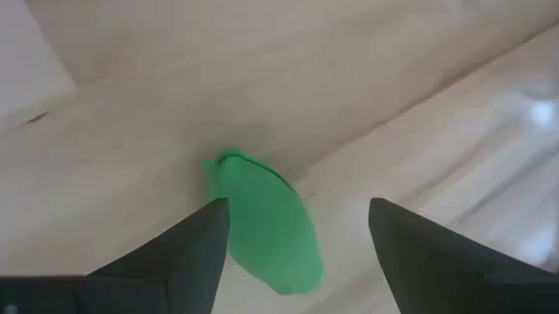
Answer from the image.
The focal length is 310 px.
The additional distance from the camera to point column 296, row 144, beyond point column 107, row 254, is 3.8 cm.
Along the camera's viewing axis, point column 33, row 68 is 12.3 cm out.
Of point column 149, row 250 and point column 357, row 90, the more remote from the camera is point column 357, row 90.
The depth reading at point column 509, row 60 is 28.2 cm.
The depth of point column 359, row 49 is 19.8 cm.
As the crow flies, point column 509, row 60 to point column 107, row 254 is 35.1 cm.
